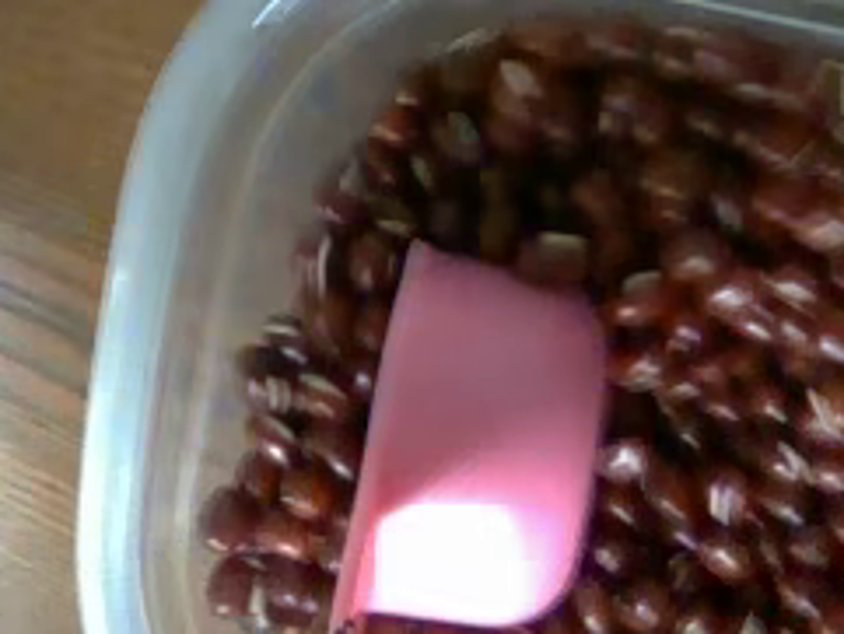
how long is the thing, the pink scoop at 474,502
a) 15.3 cm
b) 3.9 cm
c) 6.1 cm
d) 9.7 cm
Answer: b) 3.9 cm
Determine whether the pink scoop at 474,502 is wider than 6 cm.
a) No
b) Yes
Answer: a) No
Give me the depth of the pink scoop at 474,502.
a) 28.5 cm
b) 8.0 cm
c) 18.6 cm
d) 12.2 cm
Answer: d) 12.2 cm
